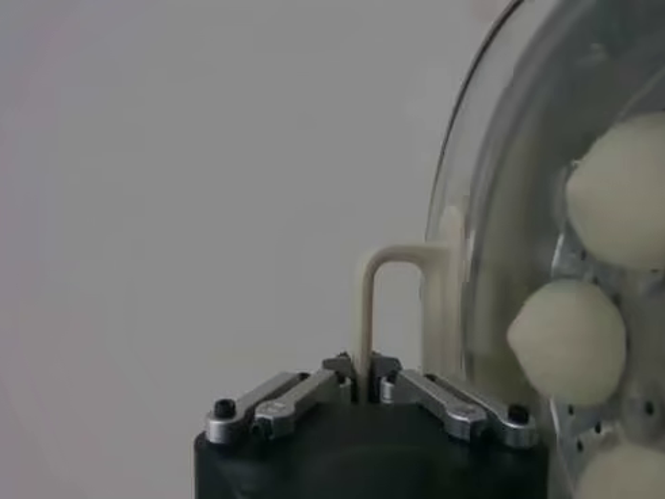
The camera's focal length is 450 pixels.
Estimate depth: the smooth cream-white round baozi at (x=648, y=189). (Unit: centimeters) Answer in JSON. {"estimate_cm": 21.6}
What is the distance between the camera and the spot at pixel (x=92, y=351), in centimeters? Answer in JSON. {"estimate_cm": 53.8}
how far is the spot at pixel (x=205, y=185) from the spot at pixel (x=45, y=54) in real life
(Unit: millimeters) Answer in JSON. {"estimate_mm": 245}
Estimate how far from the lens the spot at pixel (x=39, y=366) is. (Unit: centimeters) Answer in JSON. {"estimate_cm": 53.7}
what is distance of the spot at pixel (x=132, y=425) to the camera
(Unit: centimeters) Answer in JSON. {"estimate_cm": 53.3}
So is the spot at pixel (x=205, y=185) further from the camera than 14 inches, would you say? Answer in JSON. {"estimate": true}
